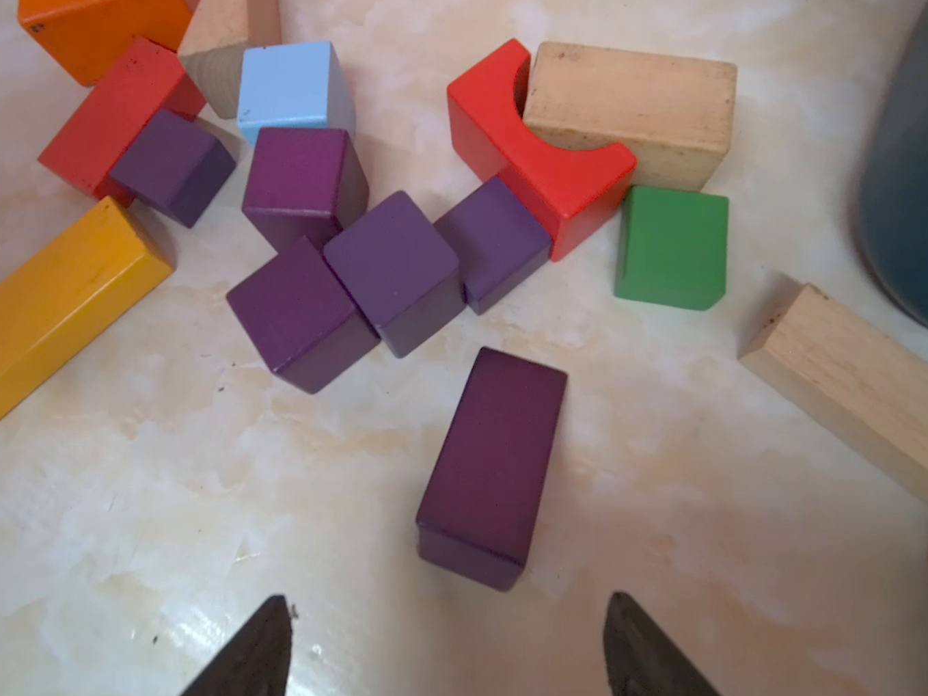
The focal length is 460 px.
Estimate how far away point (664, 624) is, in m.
0.128
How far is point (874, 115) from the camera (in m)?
0.163
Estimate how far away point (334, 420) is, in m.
0.151
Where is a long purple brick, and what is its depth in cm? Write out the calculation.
Pixel: (478, 513)
Opposite edges: (442, 451), (543, 485)
Size in pixels = √((543 - 442)² + (485 - 451)²) = 107 px
Physical size ≈ 2.9 cm
Depth = focal length · physical size / size in pixels = 460 · 2.9 / 107 = 12.5 cm
